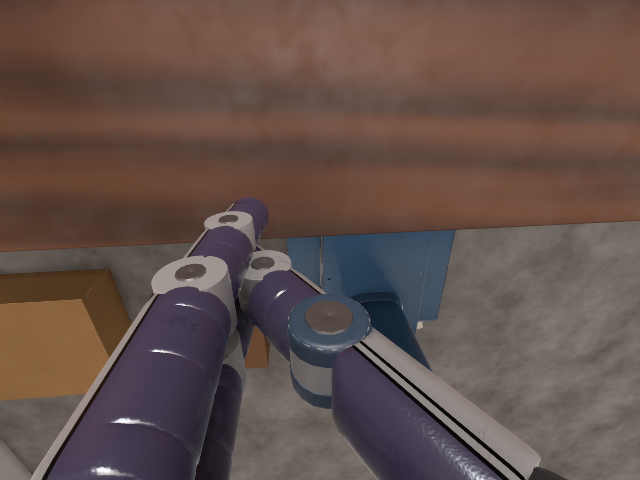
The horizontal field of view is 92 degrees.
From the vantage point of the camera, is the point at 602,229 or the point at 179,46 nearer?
the point at 179,46

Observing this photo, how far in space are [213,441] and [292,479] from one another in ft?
7.86

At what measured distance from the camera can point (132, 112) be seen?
21.5 centimetres

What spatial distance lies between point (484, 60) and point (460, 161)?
0.07 metres

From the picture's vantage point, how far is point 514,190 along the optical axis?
26.8 centimetres

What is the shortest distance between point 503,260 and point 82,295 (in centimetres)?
155.7

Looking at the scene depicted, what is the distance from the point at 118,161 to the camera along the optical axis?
23.0 cm

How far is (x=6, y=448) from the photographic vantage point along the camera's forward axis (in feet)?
5.13

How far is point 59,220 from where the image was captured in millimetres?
247

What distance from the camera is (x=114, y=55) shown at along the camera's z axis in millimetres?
199

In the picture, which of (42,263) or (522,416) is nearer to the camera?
(42,263)

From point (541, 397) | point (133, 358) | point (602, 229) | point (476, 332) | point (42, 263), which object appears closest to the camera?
point (133, 358)

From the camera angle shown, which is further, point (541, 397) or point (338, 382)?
point (541, 397)

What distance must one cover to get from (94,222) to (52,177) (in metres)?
0.04

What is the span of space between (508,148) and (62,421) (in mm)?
2131

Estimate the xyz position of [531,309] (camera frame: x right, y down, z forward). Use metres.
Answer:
(0.975, 0.320, 1.425)

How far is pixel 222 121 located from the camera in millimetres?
223

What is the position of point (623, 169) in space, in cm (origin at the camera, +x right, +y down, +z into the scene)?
(26.2, -6.1, 26.7)

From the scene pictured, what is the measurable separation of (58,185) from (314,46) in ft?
0.71

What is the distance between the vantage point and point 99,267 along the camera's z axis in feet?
3.74

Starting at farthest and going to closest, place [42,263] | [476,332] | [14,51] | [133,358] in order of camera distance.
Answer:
[476,332] > [42,263] > [14,51] > [133,358]

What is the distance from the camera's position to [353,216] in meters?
0.27

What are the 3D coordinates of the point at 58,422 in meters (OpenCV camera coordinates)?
(-1.284, 0.896, 1.518)
